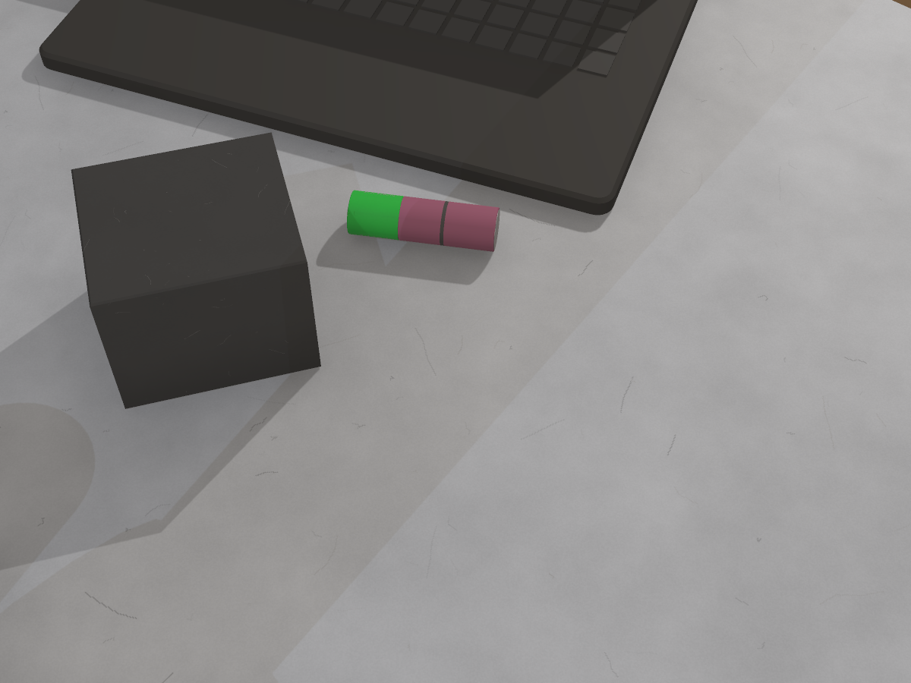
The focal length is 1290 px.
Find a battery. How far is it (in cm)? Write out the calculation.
Pixel: (423, 220)
Opposite edges: (347, 211), (498, 229)
Span in pixels = √((498 - 347)² + (229 - 211)²) = 152 px
True span ≈ 7.1 cm
Depth = focal length · true span / span in pixels = 1290 · 7.1 / 152 = 60.3 cm
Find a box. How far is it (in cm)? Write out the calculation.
Pixel: (195, 269)
Opposite edges: (173, 150), (217, 388)
Span in pixels = √((217 - 173)² + (388 - 150)²) = 242 px
True span ≈ 10.4 cm
Depth = focal length · true span / span in pixels = 1290 · 10.4 / 242 = 55.4 cm
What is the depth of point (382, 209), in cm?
60.3
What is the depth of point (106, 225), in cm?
52.7
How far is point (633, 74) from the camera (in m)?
0.67
